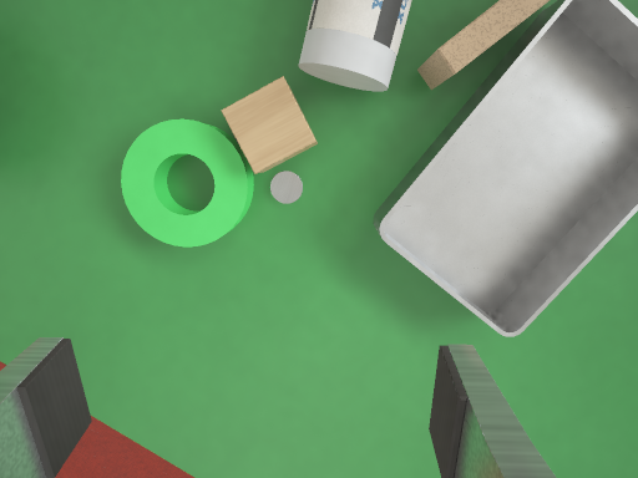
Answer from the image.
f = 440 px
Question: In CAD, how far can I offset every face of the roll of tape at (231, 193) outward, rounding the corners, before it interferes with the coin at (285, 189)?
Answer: 1 cm.

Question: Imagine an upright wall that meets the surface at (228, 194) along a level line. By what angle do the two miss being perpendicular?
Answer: 0°.

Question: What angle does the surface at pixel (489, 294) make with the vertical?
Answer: 90°.

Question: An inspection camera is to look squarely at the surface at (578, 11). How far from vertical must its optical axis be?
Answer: 90°.

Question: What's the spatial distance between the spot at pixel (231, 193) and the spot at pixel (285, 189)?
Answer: 3 cm.

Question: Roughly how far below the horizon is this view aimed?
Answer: 80°.

